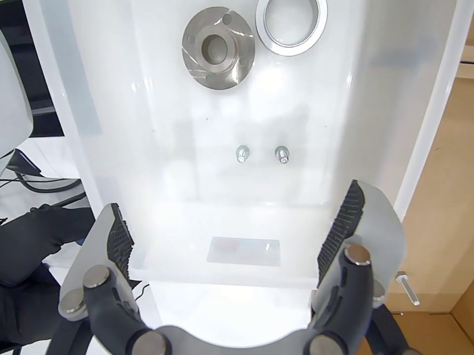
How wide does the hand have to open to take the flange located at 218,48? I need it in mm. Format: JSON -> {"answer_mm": 54}
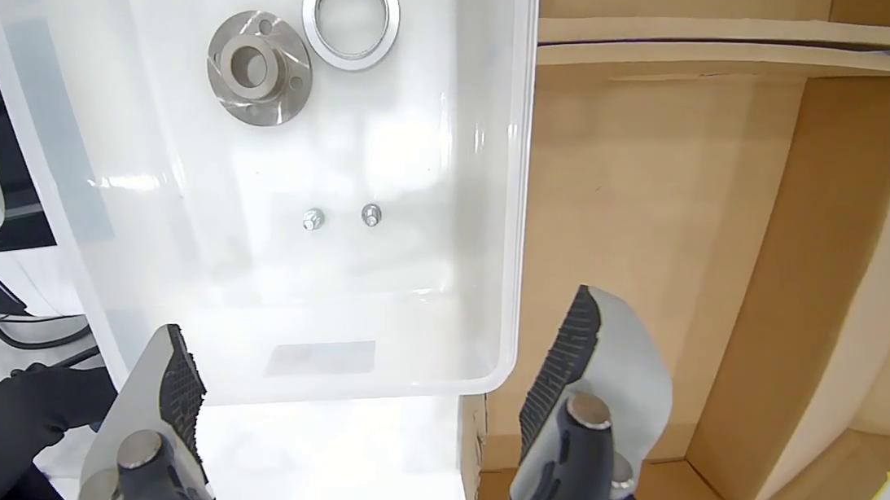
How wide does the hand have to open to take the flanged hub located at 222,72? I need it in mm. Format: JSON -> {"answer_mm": 55}
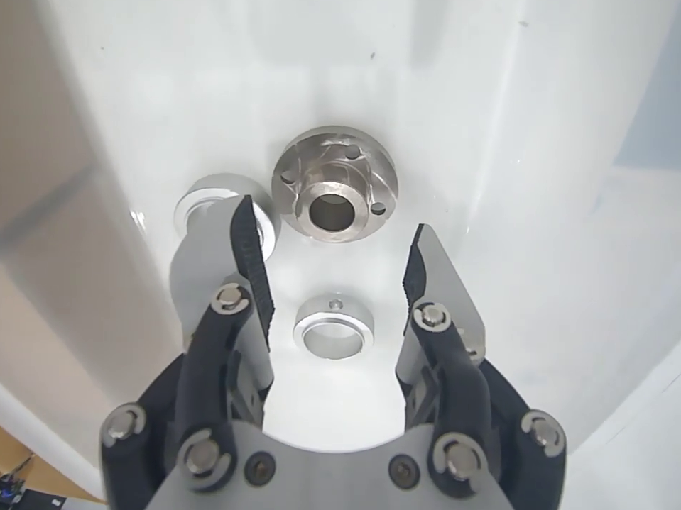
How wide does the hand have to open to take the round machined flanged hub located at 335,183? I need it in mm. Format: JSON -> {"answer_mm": 54}
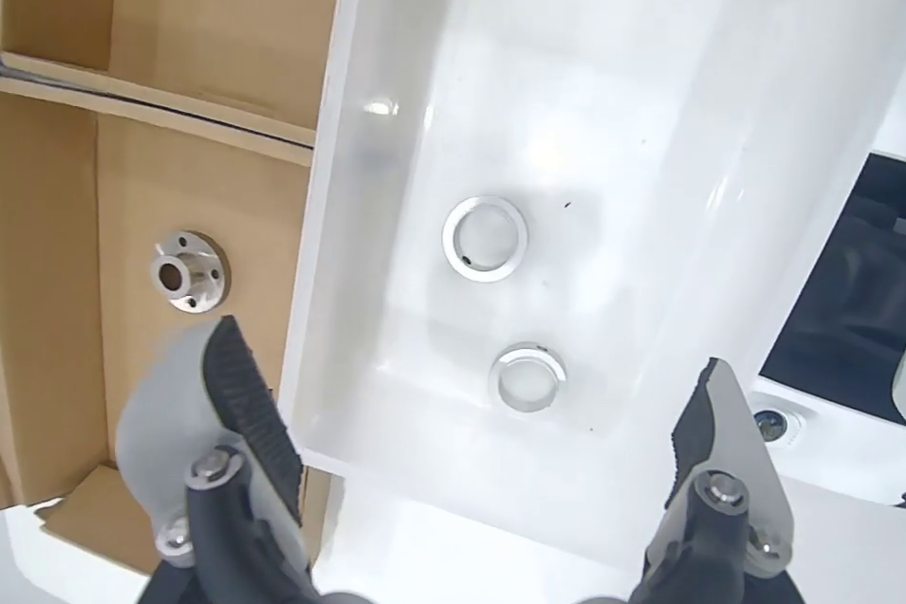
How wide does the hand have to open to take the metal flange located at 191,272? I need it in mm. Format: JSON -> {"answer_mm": 57}
